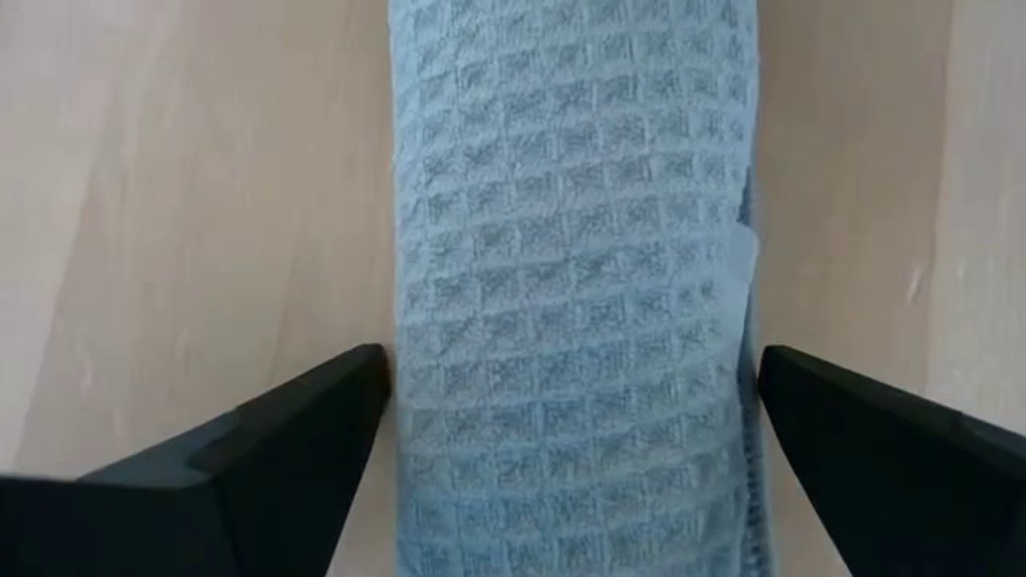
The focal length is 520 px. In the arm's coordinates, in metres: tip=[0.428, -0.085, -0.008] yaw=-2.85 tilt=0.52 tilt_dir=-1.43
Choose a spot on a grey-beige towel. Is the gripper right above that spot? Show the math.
Grey-beige towel: at (569, 289)
Spot straight below the gripper: (560, 374)
Gap right in the image ≈ -0.002 m
Gap up in the image ≈ 0.015 m
Image right, in the arm's axes = (cos(yaw), sin(yaw)) = (cos(-2.85), sin(-2.85)) = (-0.958, -0.287)
Image up, in the arm's axes = (-sin(yaw), cos(yaw)) = (0.287, -0.958)
Move = gap right * image right + gap up * image up = -0.002 * (-0.958, -0.287) + 0.015 * (0.287, -0.958) = (0.006, -0.014) m
Target = tip + move = (0.428, -0.085) + (0.006, -0.014) = (0.434, -0.099) m
Distance to move = sqrt(0.006^2 + (-0.014)^2) = 0.015 m
Lined up (within 0.02 m)? 0.015 < 0.02, so yes
